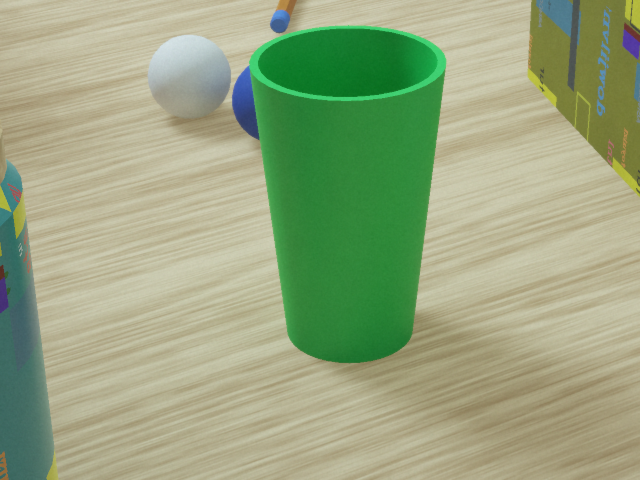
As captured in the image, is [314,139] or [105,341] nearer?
[314,139]

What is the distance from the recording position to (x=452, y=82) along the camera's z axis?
2.562ft

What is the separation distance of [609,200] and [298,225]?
0.188m

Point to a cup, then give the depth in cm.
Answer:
(348, 180), 51.4 cm

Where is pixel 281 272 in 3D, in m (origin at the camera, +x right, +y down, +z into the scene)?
(-0.014, 0.012, 0.556)

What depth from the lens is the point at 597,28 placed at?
687 millimetres

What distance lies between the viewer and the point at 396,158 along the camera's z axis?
1.688 ft

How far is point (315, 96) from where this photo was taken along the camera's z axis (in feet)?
1.644

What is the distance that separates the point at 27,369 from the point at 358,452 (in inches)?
4.97

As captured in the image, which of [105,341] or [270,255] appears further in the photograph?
[270,255]

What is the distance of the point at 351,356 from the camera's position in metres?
0.556

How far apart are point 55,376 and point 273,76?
132mm

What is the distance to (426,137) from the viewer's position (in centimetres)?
52.1

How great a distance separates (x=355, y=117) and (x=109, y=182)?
21.6cm

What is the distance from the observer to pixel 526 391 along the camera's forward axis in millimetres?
541

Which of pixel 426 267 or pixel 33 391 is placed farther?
pixel 426 267

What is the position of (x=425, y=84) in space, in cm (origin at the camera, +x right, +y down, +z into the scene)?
(3.5, -5.1, 50.8)

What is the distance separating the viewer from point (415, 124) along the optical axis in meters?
0.512
